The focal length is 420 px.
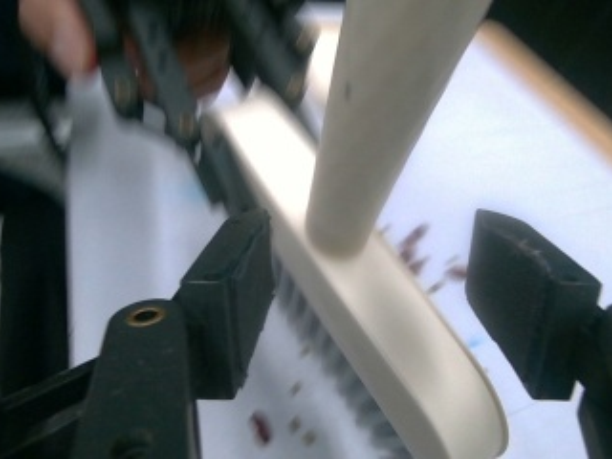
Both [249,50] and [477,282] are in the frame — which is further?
[249,50]

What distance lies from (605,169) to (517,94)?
13.4 cm

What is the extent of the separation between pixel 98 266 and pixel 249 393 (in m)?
0.123

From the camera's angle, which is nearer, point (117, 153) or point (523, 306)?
point (523, 306)

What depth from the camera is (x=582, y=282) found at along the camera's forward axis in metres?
0.068

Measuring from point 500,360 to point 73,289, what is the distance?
0.263 metres

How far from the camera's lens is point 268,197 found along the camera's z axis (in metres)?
0.140

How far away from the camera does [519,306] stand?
0.079 m

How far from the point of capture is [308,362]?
24.0 centimetres

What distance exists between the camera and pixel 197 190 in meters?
0.314

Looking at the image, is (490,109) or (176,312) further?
(490,109)

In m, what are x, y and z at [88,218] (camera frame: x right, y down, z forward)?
(-0.143, -0.007, 0.287)

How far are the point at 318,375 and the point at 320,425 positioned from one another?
0.027 meters

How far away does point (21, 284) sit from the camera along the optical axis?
0.285 m

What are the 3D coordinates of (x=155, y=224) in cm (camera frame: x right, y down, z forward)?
(-10.1, -0.3, 29.0)

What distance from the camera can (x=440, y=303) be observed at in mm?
276

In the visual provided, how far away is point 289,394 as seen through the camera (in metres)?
0.227

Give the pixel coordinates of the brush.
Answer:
(383, 324)
